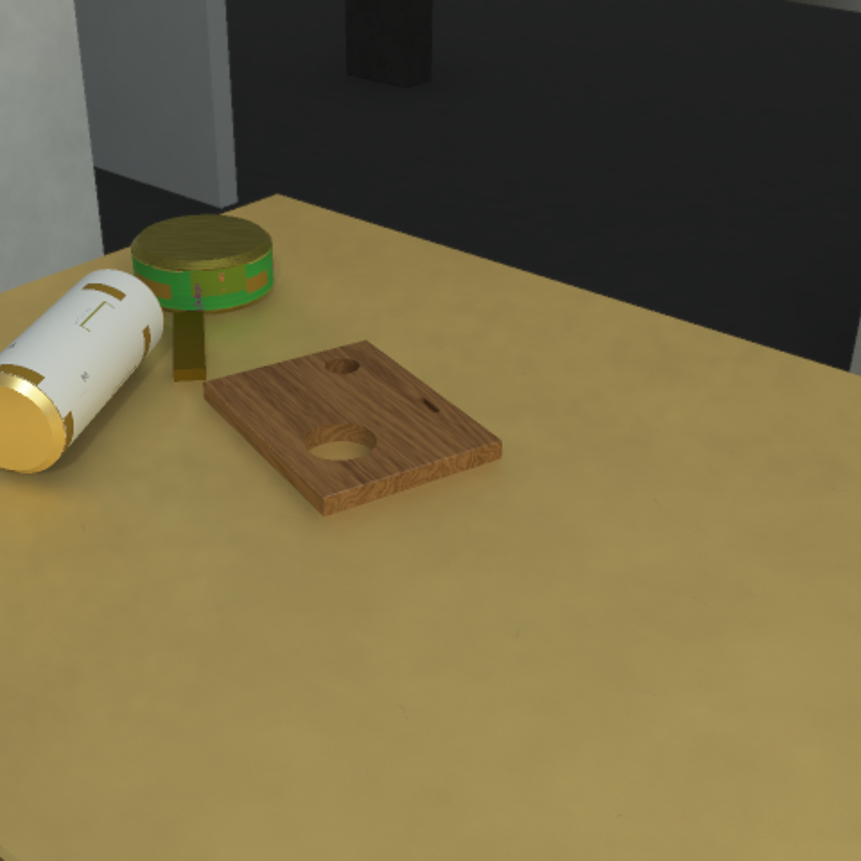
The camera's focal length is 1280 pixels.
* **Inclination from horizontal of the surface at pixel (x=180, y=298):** 90 deg
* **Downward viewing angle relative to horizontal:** 30 deg
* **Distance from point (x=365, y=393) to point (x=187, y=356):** 11 cm
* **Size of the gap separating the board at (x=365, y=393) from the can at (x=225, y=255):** 9 cm
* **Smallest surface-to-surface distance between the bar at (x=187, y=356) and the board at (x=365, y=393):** 2 cm
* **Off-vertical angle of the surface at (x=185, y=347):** 90 deg
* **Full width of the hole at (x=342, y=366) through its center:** 2 cm
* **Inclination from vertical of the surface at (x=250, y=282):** 0 deg
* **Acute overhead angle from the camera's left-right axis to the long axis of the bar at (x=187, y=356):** 80 deg
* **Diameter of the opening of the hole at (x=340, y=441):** 4 cm
